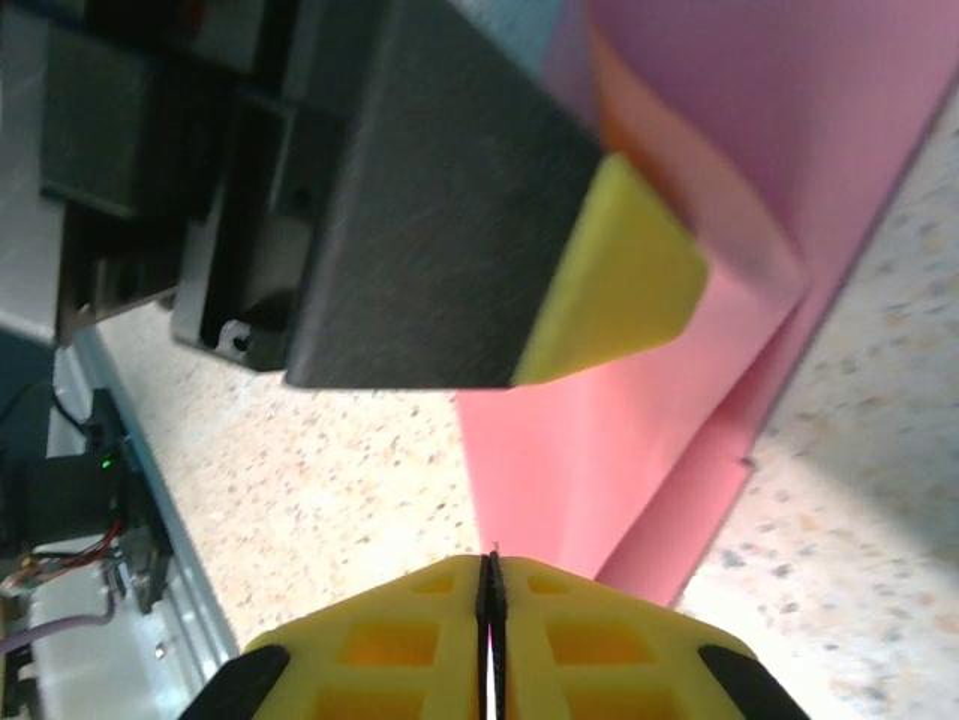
Query: my fingertips and the thin pink paper sheet seen at 607,471: how far apart?
Result: 2.4 in
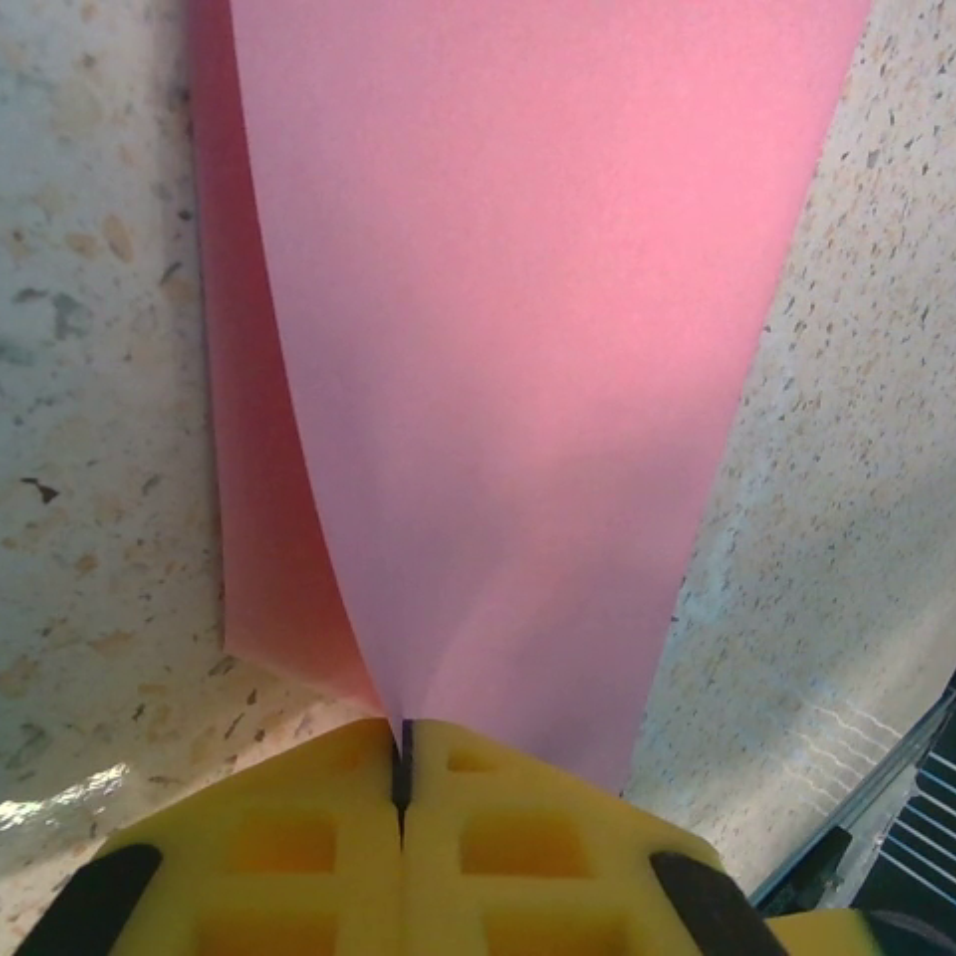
Query: my fingertips and the pink paper seen at 526,204: how far apart?
Result: 2.7 in
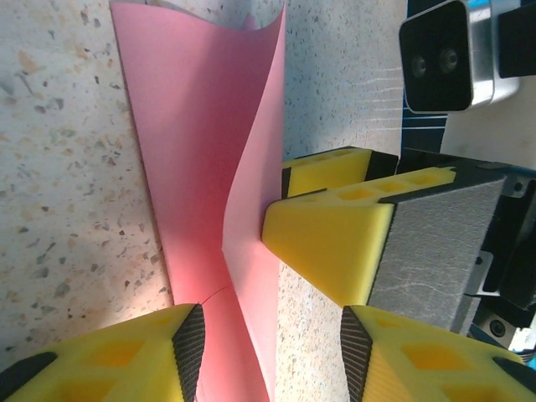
Query: my fingertips and the thin pink paper sheet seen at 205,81: how far apart?
Result: 3.3 in
